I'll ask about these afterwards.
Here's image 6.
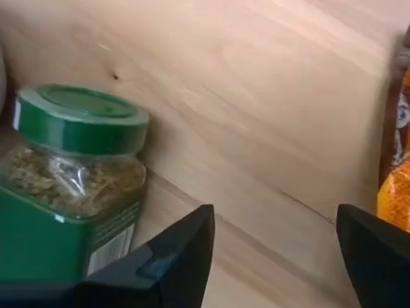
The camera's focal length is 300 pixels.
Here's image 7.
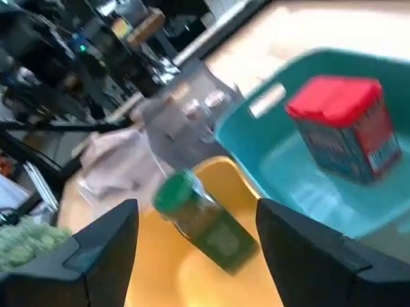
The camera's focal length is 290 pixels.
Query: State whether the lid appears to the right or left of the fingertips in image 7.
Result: Right
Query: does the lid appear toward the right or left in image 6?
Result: Left
